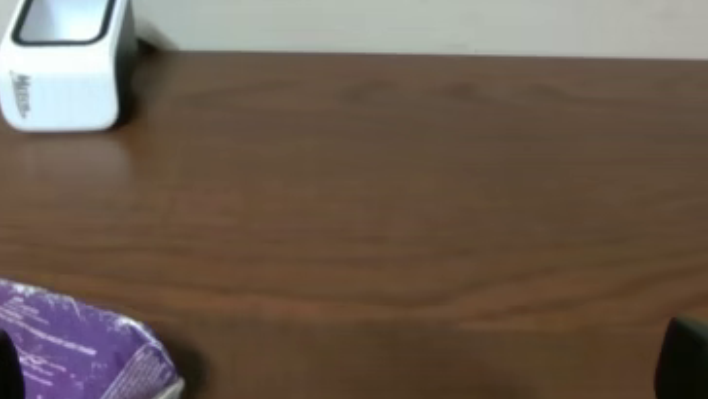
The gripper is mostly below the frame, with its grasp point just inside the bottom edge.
Determine if the end effector, advanced 20 cm along its pointing direction, would still be short of the purple packet. Answer: Nope
How far do I shift left or right to line up with the purple packet in cm? Answer: Left: 7.9 cm
